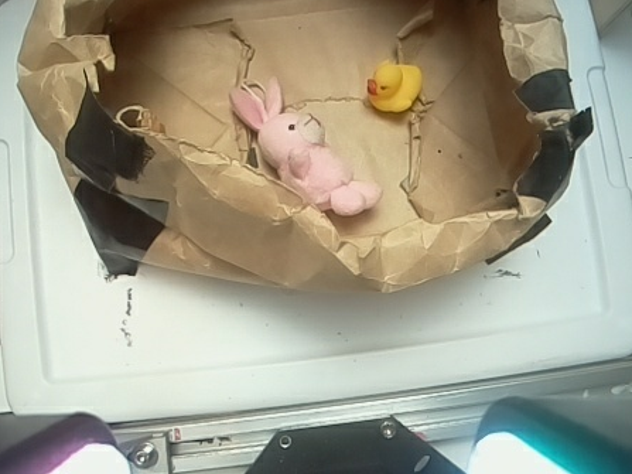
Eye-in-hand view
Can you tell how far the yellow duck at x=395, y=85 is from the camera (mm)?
~293 mm
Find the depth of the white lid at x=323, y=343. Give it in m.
~0.287 m
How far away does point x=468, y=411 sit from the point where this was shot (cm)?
~28.6 cm
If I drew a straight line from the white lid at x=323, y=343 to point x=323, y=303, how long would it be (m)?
~0.025 m
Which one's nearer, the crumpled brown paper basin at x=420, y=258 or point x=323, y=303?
the crumpled brown paper basin at x=420, y=258
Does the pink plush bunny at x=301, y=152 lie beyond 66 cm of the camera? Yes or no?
no
